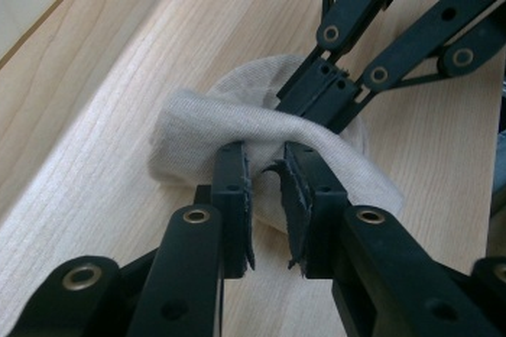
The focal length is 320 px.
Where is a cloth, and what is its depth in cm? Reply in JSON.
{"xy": [227, 116], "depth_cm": 8.8}
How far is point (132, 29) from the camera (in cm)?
16.1
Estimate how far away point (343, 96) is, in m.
0.107
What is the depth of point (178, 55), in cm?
16.0
